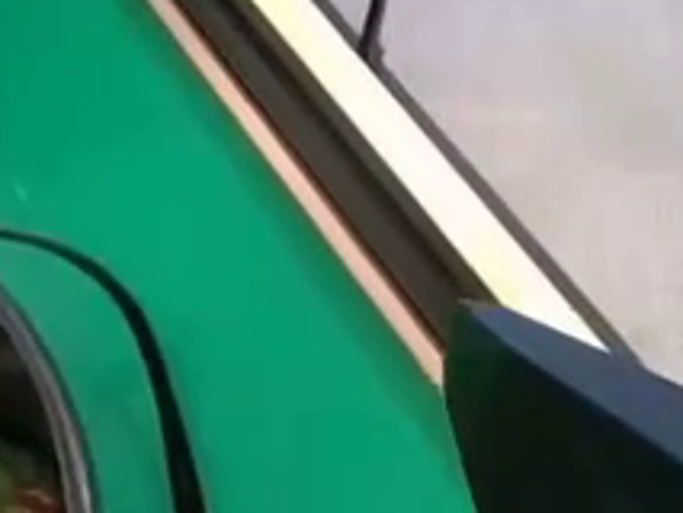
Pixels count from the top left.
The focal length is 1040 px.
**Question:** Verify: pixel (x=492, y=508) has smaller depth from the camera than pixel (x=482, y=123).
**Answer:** yes

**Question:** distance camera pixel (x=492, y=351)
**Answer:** approximately 4.0 inches

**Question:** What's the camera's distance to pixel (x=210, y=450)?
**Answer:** approximately 13.1 inches

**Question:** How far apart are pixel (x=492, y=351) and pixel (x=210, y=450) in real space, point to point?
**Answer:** approximately 9.6 inches

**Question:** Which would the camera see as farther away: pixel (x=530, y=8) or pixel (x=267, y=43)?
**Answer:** pixel (x=530, y=8)

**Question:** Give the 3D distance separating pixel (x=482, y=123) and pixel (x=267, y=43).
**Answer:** approximately 41.0 inches

